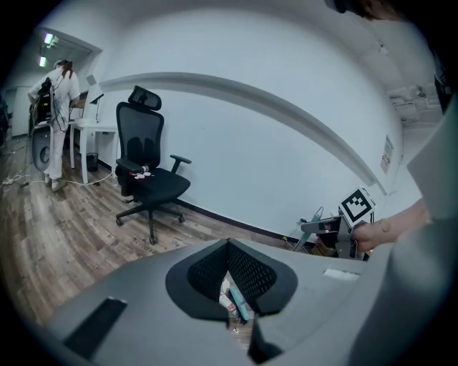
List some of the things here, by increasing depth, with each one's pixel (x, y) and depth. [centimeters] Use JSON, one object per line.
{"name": "light blue tube", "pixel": [316, 216], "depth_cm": 24.2}
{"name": "black office chair", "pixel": [140, 127], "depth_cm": 73.4}

